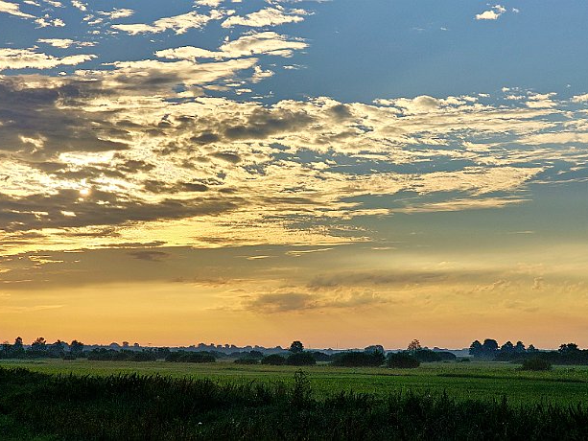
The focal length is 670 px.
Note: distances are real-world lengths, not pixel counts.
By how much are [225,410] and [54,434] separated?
8074 mm

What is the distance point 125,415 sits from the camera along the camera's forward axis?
82.9 ft

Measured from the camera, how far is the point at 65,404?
30.8 metres

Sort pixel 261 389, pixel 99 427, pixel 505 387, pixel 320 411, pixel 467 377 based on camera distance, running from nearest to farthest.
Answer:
pixel 99 427 < pixel 320 411 < pixel 261 389 < pixel 505 387 < pixel 467 377

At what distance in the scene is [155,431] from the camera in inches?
776

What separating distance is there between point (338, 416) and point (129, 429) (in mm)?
7256

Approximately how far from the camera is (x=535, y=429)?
20.0 meters

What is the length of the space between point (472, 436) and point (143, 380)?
19402 millimetres

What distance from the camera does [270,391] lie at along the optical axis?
30438 millimetres

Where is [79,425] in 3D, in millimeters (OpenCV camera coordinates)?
(-7133, 6806, 22379)

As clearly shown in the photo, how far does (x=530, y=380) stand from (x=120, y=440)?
5798cm

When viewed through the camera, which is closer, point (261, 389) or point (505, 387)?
point (261, 389)

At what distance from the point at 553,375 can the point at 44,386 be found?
61599 mm

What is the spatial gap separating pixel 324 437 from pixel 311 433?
69 cm

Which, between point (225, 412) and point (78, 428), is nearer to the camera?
point (78, 428)

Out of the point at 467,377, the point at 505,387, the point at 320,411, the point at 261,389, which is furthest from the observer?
the point at 467,377

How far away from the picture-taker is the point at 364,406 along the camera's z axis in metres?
25.5

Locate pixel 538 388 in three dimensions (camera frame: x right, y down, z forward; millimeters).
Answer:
(19131, 13177, 52209)

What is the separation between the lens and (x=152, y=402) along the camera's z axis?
29194 millimetres

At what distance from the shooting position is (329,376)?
75199 mm

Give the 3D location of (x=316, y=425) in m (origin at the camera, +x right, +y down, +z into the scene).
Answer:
(0.75, 6.94, 22.72)

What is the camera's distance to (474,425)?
2141 centimetres
